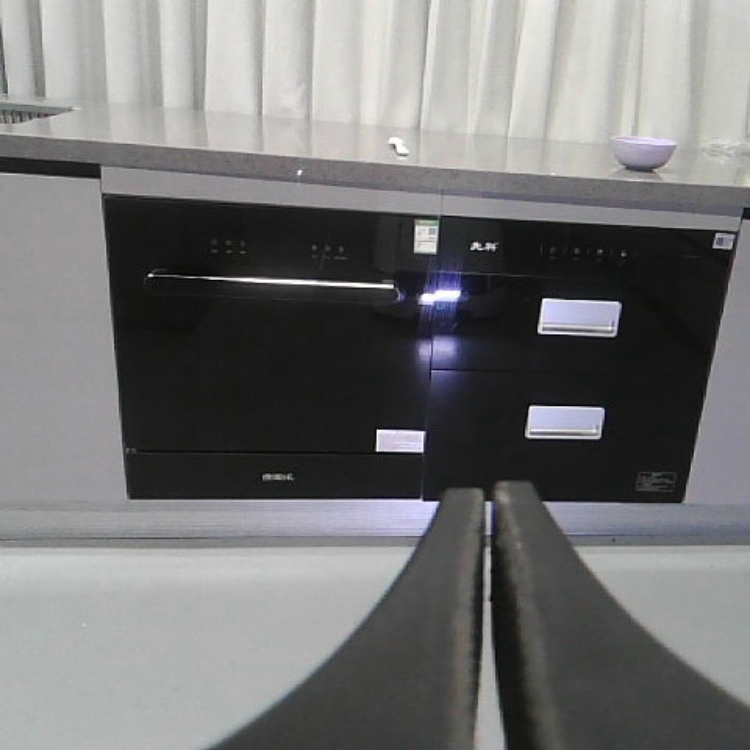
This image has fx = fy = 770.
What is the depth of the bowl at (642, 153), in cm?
147.4
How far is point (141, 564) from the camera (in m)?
1.54
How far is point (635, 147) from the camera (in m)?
1.50
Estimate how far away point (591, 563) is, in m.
1.66
